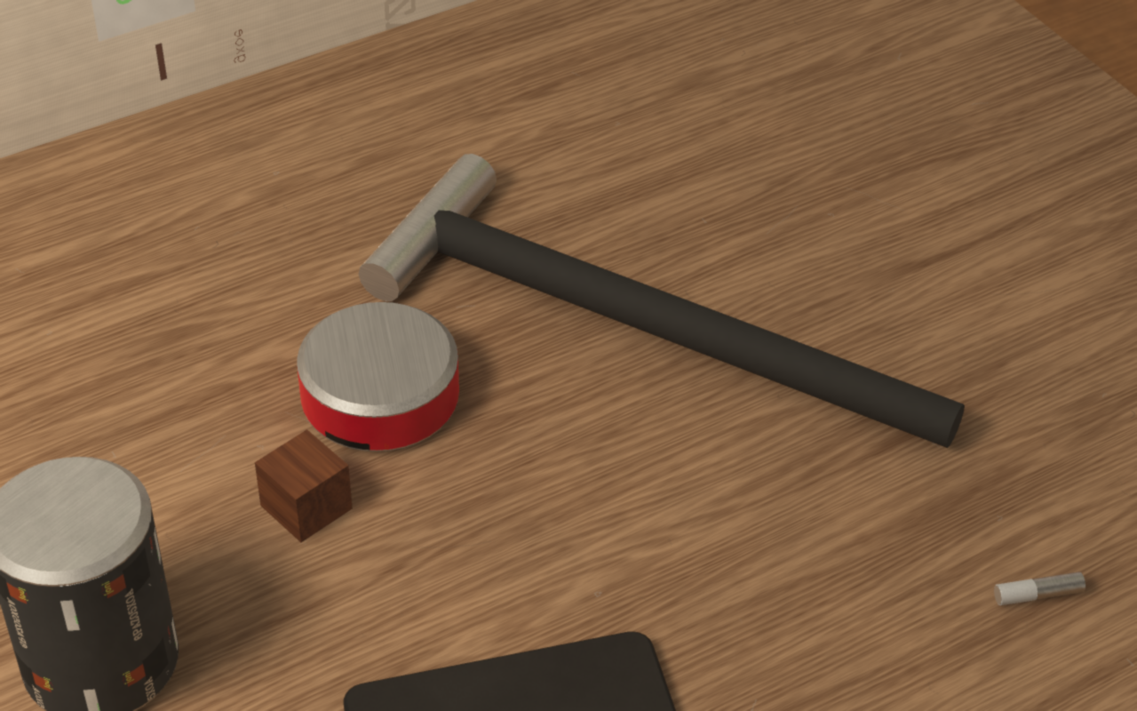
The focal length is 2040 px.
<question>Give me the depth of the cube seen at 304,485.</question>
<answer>The cube seen at 304,485 lies at roughly 101.3 cm from the camera.</answer>
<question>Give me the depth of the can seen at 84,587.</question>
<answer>The can seen at 84,587 lies at roughly 87.9 cm from the camera.</answer>
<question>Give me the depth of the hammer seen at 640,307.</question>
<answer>The hammer seen at 640,307 lies at roughly 112.4 cm from the camera.</answer>
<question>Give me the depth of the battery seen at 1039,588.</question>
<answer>The battery seen at 1039,588 lies at roughly 100.5 cm from the camera.</answer>
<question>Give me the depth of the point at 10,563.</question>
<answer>The point at 10,563 lies at roughly 87.9 cm from the camera.</answer>
